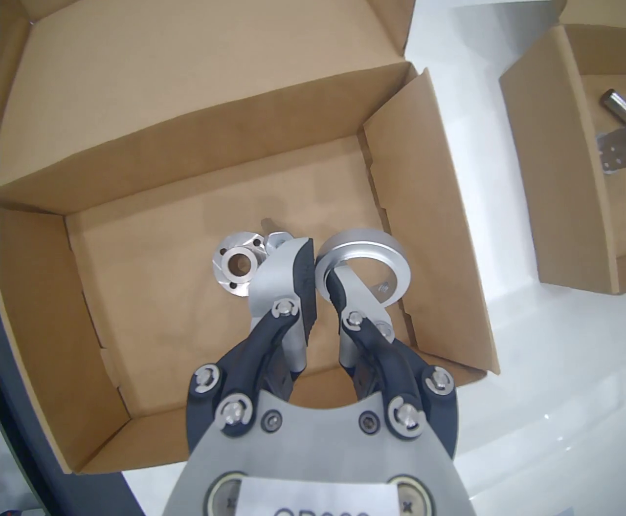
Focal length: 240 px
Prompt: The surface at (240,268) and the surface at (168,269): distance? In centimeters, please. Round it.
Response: ~7 cm

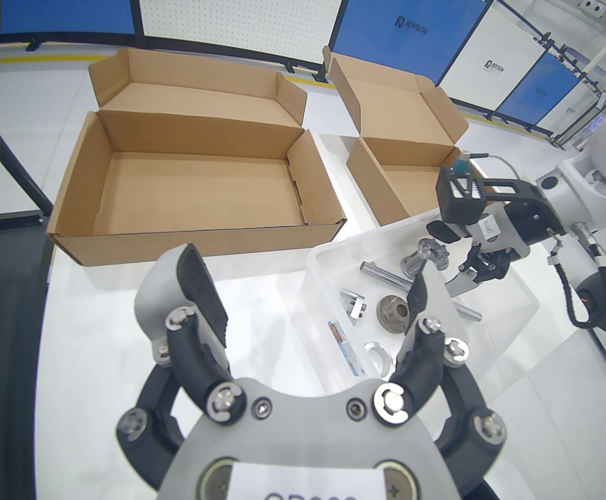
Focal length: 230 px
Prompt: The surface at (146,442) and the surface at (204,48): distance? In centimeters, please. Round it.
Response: ~218 cm

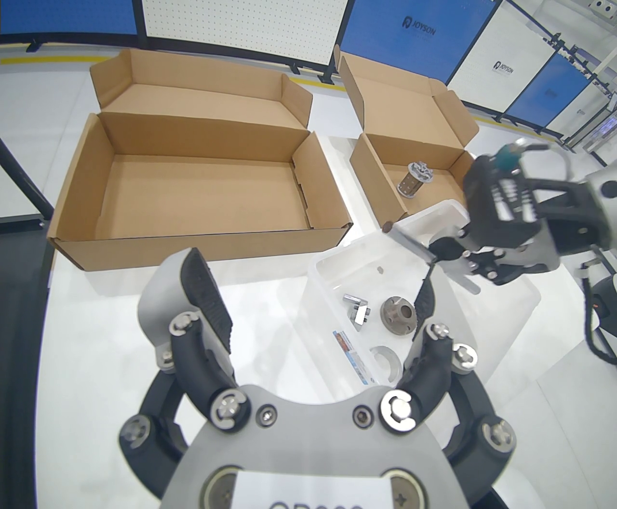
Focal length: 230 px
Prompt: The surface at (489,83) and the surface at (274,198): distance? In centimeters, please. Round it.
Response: ~318 cm

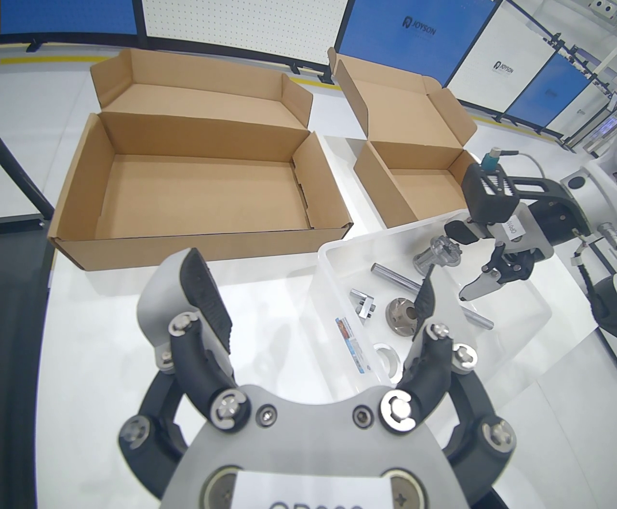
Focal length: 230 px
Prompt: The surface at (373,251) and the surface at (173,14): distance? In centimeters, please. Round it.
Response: ~201 cm

